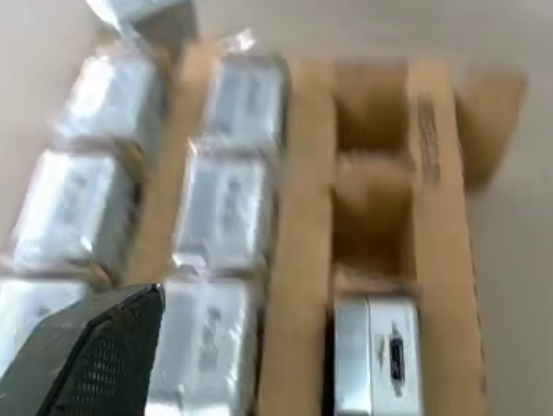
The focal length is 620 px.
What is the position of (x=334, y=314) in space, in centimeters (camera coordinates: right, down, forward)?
(1.6, 2.9, 16.7)

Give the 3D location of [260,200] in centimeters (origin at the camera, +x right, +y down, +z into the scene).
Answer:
(-0.4, -0.2, 18.8)

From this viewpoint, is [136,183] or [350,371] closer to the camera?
[350,371]

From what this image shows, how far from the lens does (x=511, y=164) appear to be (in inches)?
10.26

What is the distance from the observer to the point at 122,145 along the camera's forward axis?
8.16 inches

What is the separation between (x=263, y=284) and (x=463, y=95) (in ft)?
0.357

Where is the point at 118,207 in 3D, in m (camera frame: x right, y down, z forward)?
(-0.048, 0.000, 0.196)

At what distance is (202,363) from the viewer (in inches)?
6.13

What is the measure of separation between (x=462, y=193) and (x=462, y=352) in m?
0.057

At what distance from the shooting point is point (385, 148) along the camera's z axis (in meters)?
0.246

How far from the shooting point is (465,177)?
9.93 inches

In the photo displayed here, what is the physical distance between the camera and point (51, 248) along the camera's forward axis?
0.593 feet

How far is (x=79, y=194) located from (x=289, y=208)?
6.4cm

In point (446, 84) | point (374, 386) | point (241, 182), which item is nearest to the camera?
point (374, 386)

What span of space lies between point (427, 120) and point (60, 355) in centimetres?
17.7

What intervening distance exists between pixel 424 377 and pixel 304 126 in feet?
0.326

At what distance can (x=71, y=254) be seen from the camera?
0.591 feet

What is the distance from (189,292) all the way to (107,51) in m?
0.109

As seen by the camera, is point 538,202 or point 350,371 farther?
point 538,202

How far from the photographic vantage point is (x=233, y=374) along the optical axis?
15.4 cm

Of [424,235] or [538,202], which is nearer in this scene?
[424,235]

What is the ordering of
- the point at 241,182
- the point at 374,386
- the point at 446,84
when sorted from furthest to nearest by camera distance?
the point at 446,84 → the point at 241,182 → the point at 374,386

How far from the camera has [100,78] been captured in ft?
0.738
